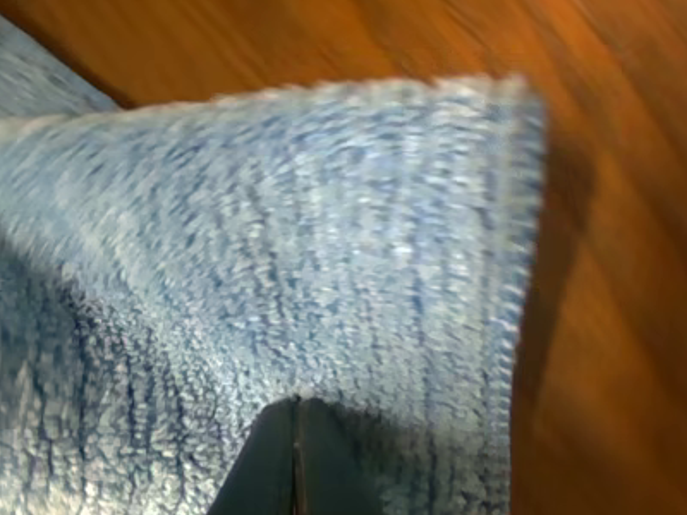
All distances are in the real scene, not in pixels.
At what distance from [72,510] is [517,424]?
81 millimetres

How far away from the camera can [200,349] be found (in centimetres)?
9.7

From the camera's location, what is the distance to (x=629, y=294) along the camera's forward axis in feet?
0.344

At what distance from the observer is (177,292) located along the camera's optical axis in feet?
0.316

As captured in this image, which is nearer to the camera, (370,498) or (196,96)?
(370,498)

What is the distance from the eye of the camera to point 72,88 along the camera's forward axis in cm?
10.1

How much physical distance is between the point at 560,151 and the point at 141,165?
76 mm

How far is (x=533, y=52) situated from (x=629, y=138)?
0.024 meters

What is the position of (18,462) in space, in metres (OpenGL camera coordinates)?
(-0.059, -0.037, -0.096)

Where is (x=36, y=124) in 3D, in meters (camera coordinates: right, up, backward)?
(-0.055, 0.024, -0.094)

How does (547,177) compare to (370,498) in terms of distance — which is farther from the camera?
(547,177)

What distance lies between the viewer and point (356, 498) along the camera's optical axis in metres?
0.064

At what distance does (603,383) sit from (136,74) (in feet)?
0.338

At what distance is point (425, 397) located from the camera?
97 mm

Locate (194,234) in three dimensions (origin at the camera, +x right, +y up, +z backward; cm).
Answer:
(-2.6, 0.4, -9.5)

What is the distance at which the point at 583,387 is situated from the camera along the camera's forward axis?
0.339 feet

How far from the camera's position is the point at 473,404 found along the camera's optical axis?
0.321ft

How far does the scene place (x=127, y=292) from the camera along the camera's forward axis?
9.7 centimetres

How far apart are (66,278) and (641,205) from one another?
10.5cm

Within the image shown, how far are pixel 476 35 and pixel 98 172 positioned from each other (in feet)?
0.244

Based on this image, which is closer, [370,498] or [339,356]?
[370,498]
